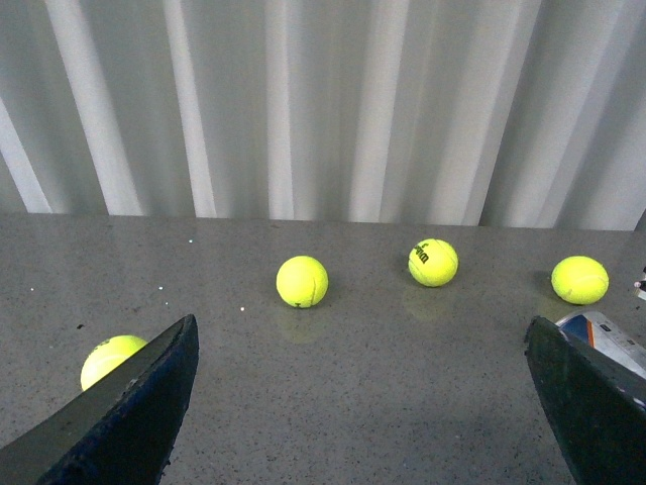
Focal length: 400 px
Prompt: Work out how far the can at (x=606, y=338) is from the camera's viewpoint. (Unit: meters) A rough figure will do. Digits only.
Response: 0.41

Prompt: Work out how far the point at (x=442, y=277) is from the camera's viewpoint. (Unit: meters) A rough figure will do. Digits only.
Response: 0.56

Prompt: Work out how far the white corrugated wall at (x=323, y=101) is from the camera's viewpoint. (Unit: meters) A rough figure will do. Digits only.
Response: 0.64

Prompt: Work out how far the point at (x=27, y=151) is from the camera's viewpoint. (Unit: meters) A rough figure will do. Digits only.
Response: 0.64

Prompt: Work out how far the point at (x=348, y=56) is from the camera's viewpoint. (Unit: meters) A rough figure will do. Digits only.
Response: 0.61

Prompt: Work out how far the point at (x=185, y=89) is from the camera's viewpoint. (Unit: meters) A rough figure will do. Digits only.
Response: 0.60

